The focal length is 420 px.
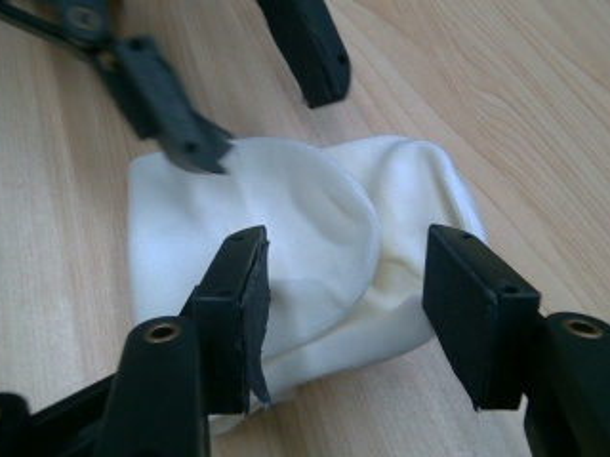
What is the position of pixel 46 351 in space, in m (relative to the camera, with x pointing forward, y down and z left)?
(0.123, 0.036, 0.076)

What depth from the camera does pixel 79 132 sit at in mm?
158

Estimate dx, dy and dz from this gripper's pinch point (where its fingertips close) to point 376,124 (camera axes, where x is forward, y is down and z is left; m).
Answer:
(0.071, -0.052, -0.020)

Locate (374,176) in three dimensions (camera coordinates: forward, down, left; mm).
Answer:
(118, -15, -20)

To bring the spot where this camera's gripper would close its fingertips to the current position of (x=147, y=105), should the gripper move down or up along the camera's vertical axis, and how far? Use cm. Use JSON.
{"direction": "up", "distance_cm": 3.8}

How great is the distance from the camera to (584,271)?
0.17 metres

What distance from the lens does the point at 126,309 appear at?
0.13 m

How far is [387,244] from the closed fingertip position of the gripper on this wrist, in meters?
0.01

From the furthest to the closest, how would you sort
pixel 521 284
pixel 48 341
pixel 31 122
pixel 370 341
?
1. pixel 31 122
2. pixel 48 341
3. pixel 370 341
4. pixel 521 284

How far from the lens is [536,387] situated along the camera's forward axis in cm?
6.5

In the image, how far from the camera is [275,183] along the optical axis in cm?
11.6

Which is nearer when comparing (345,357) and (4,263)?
(345,357)

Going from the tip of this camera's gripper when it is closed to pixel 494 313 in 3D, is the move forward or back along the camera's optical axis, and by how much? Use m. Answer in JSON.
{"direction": "back", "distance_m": 0.046}

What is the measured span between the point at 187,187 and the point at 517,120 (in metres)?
0.17

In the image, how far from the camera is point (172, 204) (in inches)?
4.38

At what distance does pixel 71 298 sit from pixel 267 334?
7.5 centimetres

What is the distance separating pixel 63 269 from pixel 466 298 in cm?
12.3

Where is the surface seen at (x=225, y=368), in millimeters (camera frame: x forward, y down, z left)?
(68, 23, 13)

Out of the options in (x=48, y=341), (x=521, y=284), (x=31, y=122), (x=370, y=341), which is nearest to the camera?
(x=521, y=284)

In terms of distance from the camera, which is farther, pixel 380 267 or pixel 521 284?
pixel 380 267

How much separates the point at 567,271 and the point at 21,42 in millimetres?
242

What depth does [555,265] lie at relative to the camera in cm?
16.4

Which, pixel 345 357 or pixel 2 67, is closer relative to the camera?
pixel 345 357

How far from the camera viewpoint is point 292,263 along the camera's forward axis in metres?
0.10

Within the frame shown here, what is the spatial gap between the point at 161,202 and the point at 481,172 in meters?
0.14

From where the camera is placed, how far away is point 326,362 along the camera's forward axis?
100mm

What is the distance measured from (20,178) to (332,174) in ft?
0.37
